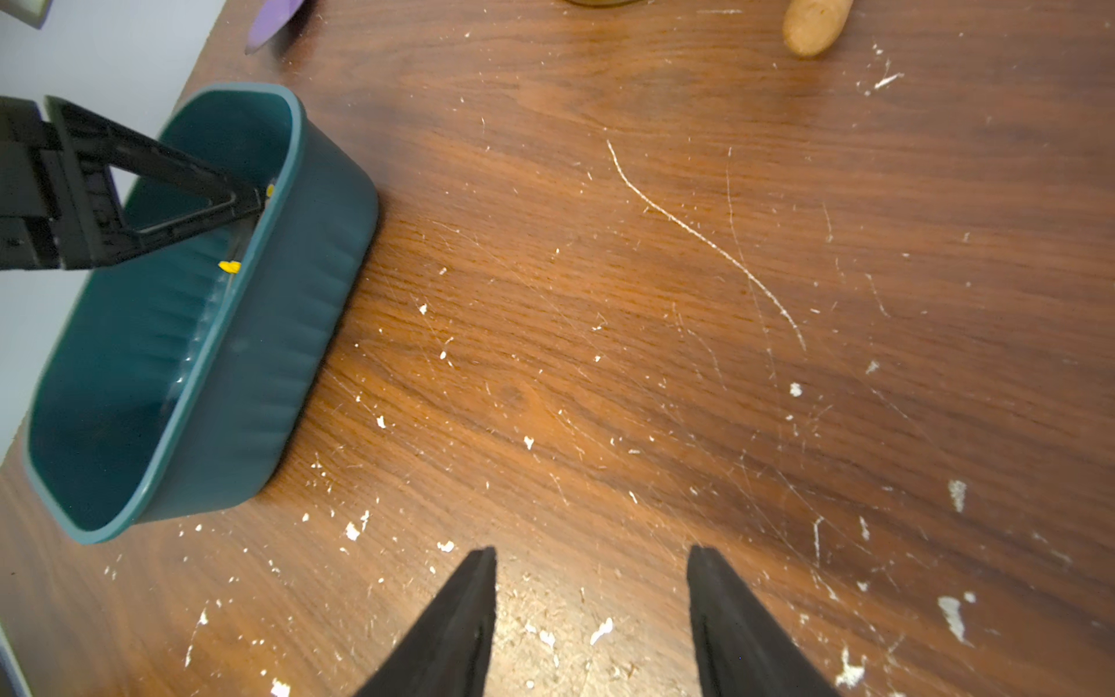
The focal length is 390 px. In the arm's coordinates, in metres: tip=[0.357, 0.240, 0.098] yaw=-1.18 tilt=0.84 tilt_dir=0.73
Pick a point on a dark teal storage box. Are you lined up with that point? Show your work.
Dark teal storage box: pixel (137, 412)
Spot straight below the gripper: (651, 540)
Gap right in the image ~ -0.365 m
Gap up in the image ~ 0.065 m
Image right, in the arm's axes = (cos(yaw), sin(yaw)) = (cos(-1.18), sin(-1.18)) = (0.381, -0.925)
Image up, in the arm's axes = (-sin(yaw), cos(yaw)) = (0.925, 0.381)
Move = gap right * image right + gap up * image up = -0.365 * (0.381, -0.925) + 0.065 * (0.925, 0.381) = (-0.079, 0.362) m
New position = tip + move = (0.357, 0.240) + (-0.079, 0.362) = (0.278, 0.602) m
Length of the move = sqrt((-0.079)**2 + 0.362**2) = 0.371 m
Lined up (within 0.02 m)? 0.371 >= 0.02, so no
